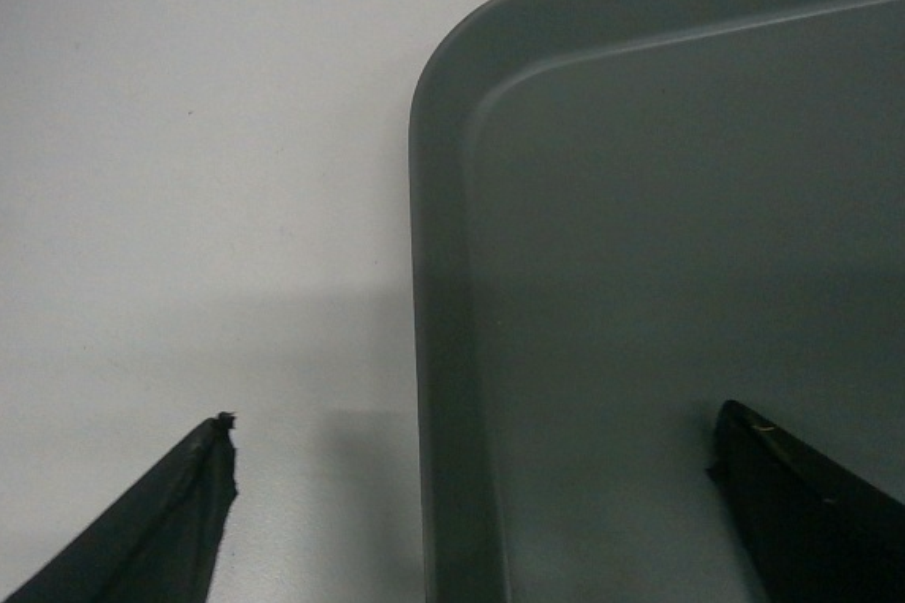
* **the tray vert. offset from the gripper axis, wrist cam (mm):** up by 31
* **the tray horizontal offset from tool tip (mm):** right by 41
